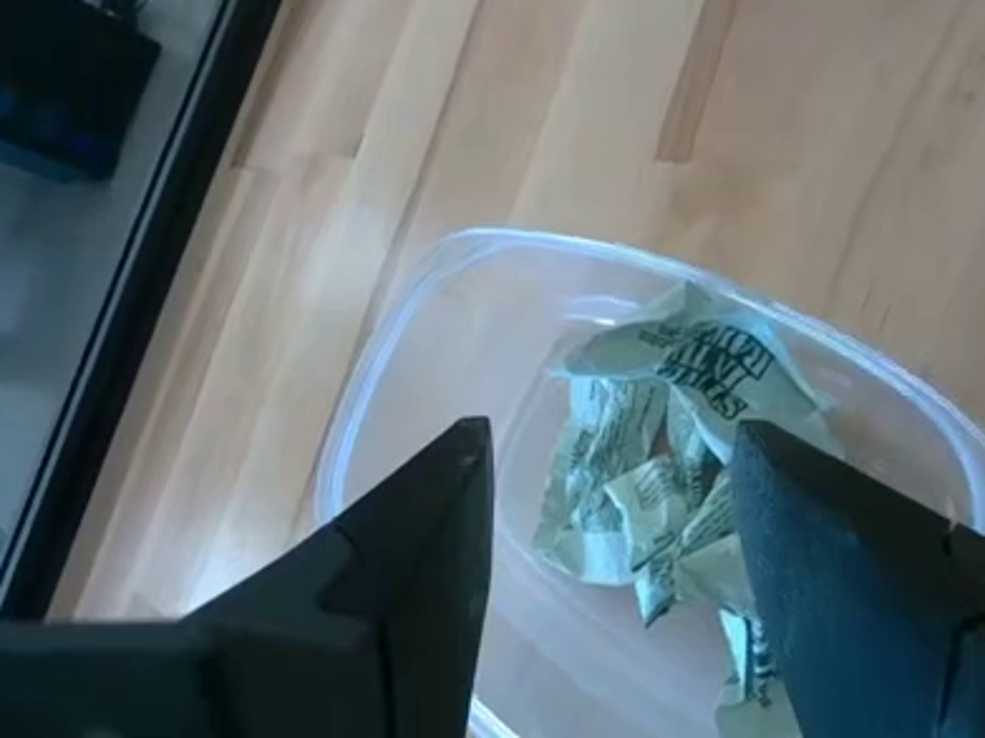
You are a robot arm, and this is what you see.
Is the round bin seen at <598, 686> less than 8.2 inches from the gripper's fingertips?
yep
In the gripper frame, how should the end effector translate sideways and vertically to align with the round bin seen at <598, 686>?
right: 0.1 inches, then down: 3.7 inches
